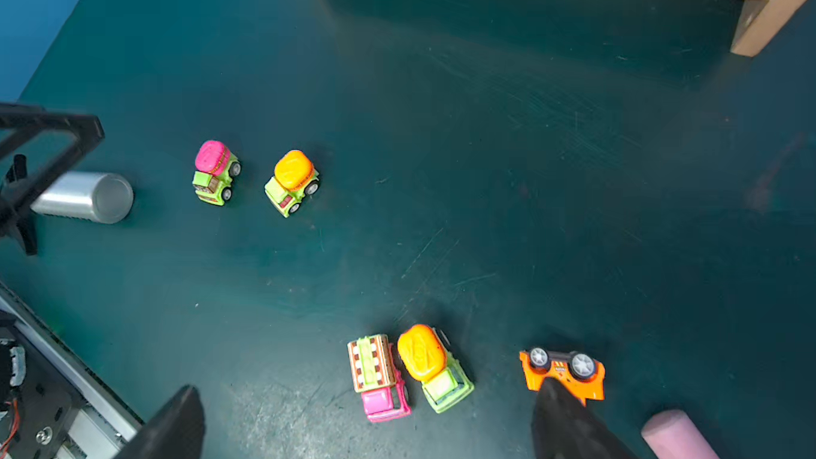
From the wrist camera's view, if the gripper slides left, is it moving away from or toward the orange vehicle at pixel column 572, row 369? away from
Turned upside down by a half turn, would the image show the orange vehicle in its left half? yes
